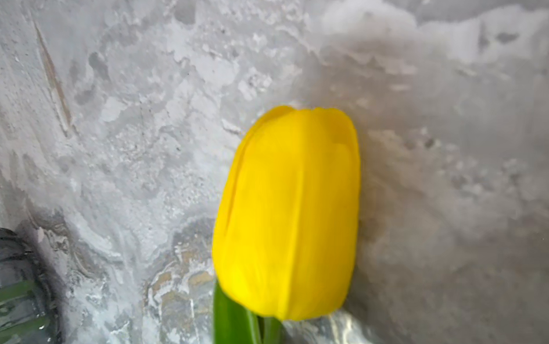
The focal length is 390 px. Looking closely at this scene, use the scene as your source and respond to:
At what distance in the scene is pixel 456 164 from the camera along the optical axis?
82 millimetres

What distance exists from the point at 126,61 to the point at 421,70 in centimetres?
10.9

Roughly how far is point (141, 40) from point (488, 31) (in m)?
0.110

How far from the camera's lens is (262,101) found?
0.362 ft

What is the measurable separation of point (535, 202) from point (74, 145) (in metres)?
0.182

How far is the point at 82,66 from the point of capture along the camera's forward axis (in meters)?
0.165

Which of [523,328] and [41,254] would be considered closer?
[523,328]

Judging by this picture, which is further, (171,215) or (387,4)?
(171,215)

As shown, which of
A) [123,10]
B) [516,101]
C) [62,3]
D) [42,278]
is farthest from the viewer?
[42,278]

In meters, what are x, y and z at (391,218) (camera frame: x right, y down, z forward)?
(0.028, 0.010, 0.093)

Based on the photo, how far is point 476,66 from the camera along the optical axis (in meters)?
0.077

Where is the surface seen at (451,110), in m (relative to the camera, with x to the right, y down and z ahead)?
(0.036, -0.012, 0.080)

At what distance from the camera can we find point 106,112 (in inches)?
6.35

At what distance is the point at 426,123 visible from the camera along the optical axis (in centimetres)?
8.4

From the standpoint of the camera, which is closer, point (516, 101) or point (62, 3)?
point (516, 101)

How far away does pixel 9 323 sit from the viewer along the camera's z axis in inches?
8.36

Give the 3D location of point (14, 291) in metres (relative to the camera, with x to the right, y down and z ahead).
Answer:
(-0.147, 0.063, 0.217)

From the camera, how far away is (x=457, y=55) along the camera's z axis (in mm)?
78

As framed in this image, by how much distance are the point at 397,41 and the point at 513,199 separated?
0.038 metres

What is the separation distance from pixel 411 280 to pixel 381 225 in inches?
0.54

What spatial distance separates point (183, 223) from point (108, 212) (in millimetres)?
53

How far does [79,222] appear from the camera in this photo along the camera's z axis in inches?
7.67

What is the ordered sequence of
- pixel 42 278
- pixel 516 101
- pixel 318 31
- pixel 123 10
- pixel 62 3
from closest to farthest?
pixel 516 101, pixel 318 31, pixel 123 10, pixel 62 3, pixel 42 278
